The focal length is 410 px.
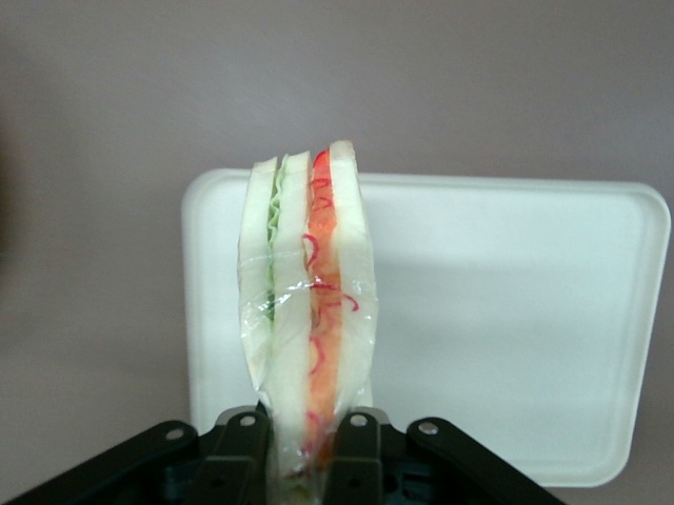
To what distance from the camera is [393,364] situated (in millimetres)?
347

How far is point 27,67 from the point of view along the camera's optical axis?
0.302 metres

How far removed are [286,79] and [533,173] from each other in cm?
20.5

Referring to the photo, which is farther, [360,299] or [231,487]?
[360,299]

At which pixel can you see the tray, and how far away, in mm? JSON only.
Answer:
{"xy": [506, 317], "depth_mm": 343}

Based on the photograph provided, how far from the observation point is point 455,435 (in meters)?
0.109

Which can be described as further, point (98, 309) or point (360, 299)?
point (98, 309)

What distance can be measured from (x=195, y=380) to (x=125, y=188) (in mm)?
167

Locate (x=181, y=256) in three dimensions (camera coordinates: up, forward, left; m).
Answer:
(0.001, 0.328, 0.127)

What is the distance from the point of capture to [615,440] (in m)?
0.366

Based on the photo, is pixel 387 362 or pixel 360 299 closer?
pixel 360 299

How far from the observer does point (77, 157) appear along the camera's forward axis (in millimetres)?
313

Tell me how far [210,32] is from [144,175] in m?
0.118

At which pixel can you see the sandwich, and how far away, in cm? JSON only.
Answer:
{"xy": [308, 317], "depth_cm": 13.4}

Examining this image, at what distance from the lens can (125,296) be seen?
334mm

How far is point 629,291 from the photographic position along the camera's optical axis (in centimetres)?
34.2

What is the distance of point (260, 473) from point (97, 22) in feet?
1.109

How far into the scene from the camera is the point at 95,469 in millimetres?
96

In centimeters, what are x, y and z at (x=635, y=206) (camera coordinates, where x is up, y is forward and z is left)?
(4.2, 32.9, -24.0)
